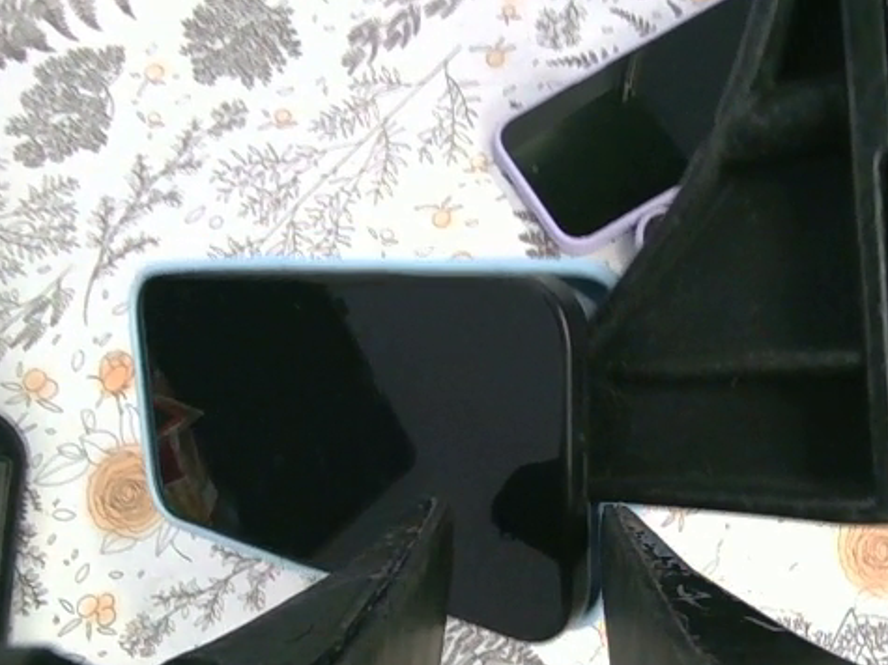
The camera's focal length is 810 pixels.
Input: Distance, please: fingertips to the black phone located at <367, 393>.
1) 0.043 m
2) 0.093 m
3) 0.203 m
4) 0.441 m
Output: 1) 0.043 m
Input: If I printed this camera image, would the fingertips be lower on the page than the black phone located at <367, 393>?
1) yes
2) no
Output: 1) yes
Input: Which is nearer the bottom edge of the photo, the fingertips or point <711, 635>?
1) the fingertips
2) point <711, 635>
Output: 2) point <711, 635>
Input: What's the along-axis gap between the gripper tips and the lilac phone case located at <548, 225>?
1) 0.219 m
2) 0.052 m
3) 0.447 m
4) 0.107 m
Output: 1) 0.219 m
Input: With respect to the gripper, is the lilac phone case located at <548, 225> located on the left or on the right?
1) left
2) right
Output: 2) right
